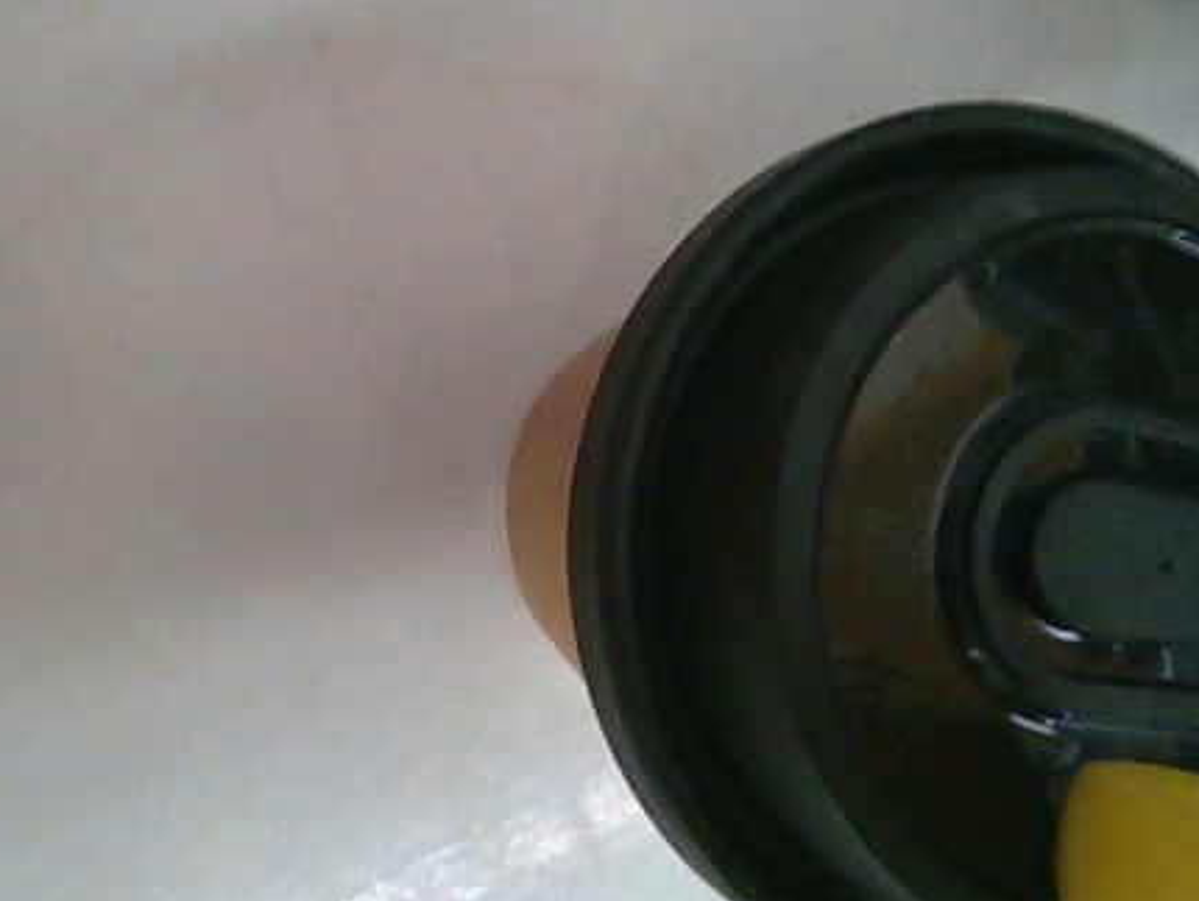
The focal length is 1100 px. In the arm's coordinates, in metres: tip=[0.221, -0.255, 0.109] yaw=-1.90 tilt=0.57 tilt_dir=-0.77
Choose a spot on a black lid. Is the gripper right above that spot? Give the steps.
Black lid: pixel (826, 453)
Where the gripper would land: (361, 660)
Gap right in the image ≈ 0.024 m
Gap up in the image ≈ 0.031 m
Image right, in the arm's axes = (cos(yaw), sin(yaw)) = (cos(-1.90), sin(-1.90)) = (-0.323, -0.946)
Image up, in the arm's axes = (-sin(yaw), cos(yaw)) = (0.946, -0.323)
Move = gap right × image right + gap up × image up = 0.024 × (-0.323, -0.946) + 0.031 × (0.946, -0.323) = (0.022, -0.033) m
New position = tip + move = (0.221, -0.255) + (0.022, -0.033) = (0.243, -0.288) m
Length of the move = √(0.022² + (-0.033)²) = 0.040 m
Lined up (within 0.02 m)? 0.040 ≥ 0.02, so no
